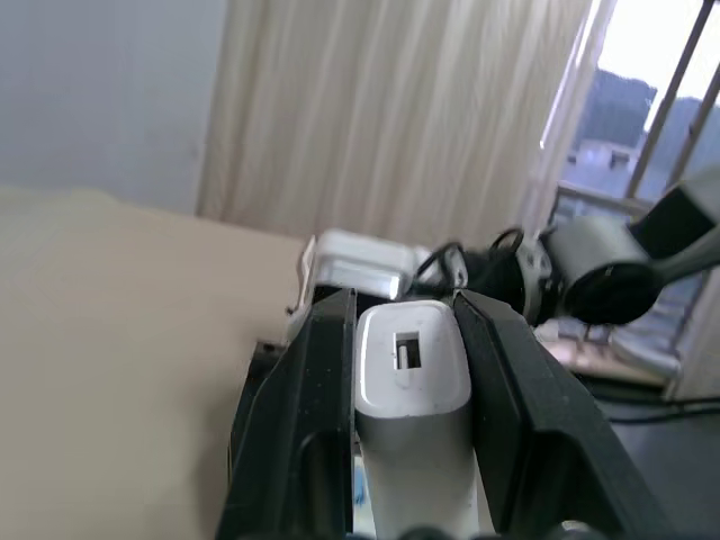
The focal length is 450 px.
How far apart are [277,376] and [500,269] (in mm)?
268

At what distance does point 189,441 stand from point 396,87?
50.07 inches

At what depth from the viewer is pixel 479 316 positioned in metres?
0.08

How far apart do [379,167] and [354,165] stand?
3.08 inches

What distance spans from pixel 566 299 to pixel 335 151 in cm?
115.7

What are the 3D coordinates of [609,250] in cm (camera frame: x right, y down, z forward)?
(17.2, -1.5, 30.4)

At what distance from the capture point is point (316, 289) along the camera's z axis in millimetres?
198

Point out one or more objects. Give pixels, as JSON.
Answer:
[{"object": "barred window", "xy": [664, 91]}]

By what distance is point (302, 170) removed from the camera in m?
1.38

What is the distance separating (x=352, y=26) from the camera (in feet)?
4.16

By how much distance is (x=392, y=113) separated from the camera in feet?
4.39

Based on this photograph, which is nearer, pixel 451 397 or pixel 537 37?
pixel 451 397

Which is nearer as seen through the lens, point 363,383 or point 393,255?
point 363,383

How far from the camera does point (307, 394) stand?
0.212 ft

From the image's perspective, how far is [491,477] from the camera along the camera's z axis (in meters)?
0.07

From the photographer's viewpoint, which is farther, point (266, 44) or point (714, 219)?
point (266, 44)

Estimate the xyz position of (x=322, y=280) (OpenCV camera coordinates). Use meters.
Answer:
(-0.017, 0.004, 0.195)

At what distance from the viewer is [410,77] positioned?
1.33m
